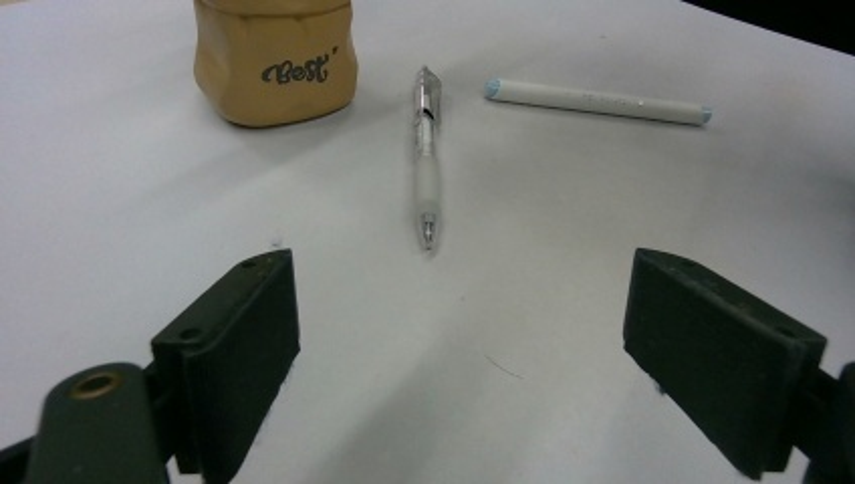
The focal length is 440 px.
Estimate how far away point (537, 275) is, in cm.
19.0
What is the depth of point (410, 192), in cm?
21.6
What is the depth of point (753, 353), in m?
0.067
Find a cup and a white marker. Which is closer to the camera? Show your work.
Cup: pixel (275, 61), depth: about 20.6 cm
White marker: pixel (593, 99), depth: about 27.6 cm
Comparison: 20.6 < 27.6
Closer to the camera: cup
